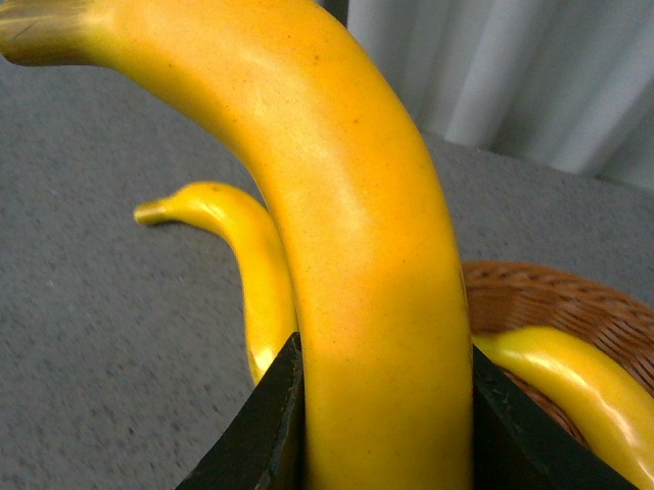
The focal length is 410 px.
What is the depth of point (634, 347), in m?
0.231
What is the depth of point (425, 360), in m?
0.069
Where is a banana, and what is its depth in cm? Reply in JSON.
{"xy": [605, 402], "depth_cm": 21.5}
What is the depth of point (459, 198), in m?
0.362
